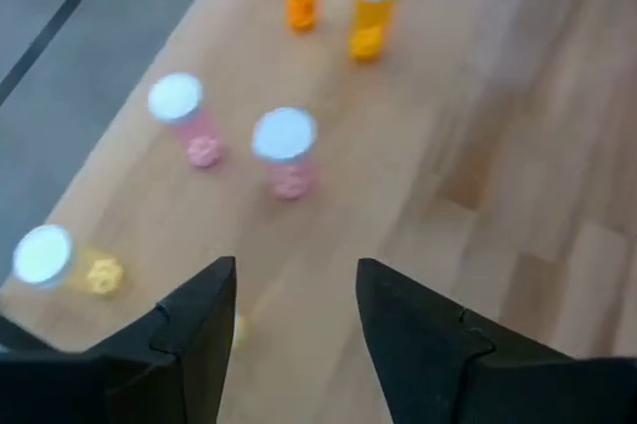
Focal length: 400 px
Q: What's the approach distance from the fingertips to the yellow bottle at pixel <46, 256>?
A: 5.6 cm
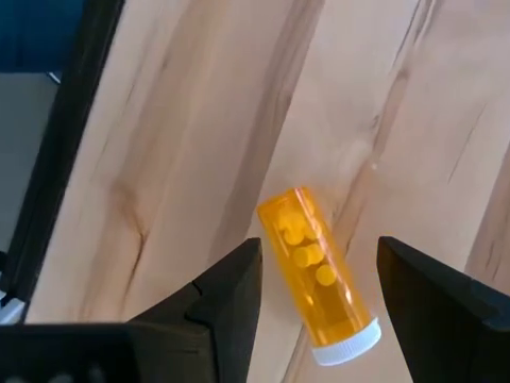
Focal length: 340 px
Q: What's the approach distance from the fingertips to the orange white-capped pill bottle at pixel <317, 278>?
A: 0.8 cm
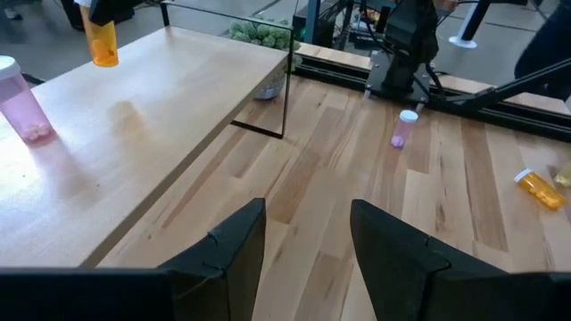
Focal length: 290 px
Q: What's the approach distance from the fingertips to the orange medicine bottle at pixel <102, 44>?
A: 21.2 cm
